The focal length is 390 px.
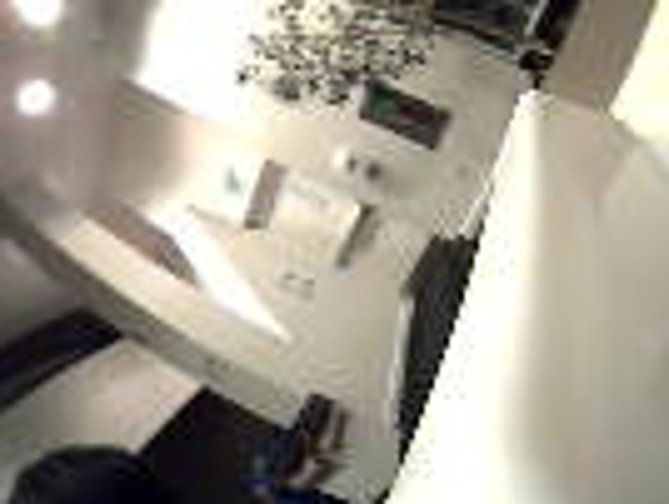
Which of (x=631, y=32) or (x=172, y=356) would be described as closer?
(x=631, y=32)

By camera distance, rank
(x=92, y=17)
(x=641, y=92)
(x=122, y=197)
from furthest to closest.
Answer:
(x=122, y=197)
(x=92, y=17)
(x=641, y=92)

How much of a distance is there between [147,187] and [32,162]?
4.309 feet

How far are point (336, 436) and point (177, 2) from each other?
367.8cm

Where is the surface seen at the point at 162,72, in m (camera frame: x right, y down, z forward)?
(-1.644, -1.595, 3.142)

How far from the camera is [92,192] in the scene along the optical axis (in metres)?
4.428

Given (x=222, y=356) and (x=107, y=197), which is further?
(x=107, y=197)

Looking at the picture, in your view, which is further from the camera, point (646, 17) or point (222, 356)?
point (222, 356)

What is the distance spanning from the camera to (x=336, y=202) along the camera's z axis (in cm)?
364.4

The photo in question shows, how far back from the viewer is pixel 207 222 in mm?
4115

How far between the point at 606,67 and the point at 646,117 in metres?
0.282

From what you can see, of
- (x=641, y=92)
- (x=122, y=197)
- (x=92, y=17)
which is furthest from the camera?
(x=122, y=197)

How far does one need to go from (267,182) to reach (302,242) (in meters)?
0.711

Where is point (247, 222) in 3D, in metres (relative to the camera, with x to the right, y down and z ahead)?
(-0.882, -0.283, 3.902)

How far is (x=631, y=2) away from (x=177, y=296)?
3.445m

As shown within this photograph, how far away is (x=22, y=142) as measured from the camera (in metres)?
3.067

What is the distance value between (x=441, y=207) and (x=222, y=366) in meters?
2.174

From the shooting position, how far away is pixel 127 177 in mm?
4221

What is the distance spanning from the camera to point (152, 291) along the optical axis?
316.5cm

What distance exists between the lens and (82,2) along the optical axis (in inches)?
106.52

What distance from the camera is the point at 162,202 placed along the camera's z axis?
4198 millimetres

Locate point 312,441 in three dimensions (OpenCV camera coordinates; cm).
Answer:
(-14.7, 126.6, 252.5)

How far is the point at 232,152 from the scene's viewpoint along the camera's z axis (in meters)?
3.610
